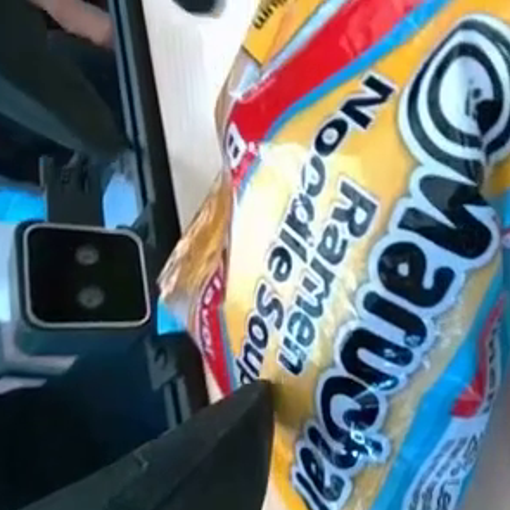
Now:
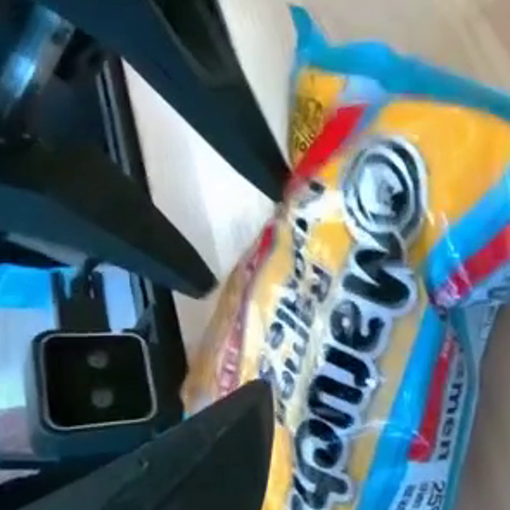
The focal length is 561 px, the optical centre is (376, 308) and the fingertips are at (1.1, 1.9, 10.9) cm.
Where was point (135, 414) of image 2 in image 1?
[127, 317]
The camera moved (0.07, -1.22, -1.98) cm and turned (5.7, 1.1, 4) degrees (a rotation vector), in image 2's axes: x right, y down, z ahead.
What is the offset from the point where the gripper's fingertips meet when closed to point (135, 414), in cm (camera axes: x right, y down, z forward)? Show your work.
Match in image 1: (127, 317)
Lens distortion: small
Without the rotation = (127, 317) rotated by (-5.7, -1.1, -4) degrees = (115, 391)
Shift in y = 391 - 414 = -23 px
Pixels from centre = 391 - 308 = 83 px
Depth = (focal length × move down - pixels from centre × move ahead) / shift = (561 × (-1.22) - 83 × (-1.98)) / (-23) = (-684.42 - (-164.34)) / (-23) = -520.08 / (-23) = 22.6 cm
Right of the camera = (x - centre x) × depth / focal length = (135 - 376) × 22.6 / 561 = -9.7 cm
Down from the camera = (y - centre y) × depth / focal length = (414 - 308) × 22.6 / 561 = 4.3 cm
From the fingertips = (right, down, depth) - fingertips = (-9.7, 4.3, 22.6) - (1.1, 1.9, 10.9) = (-10.8, 2.4, 11.7) cm
Between the fingers? no
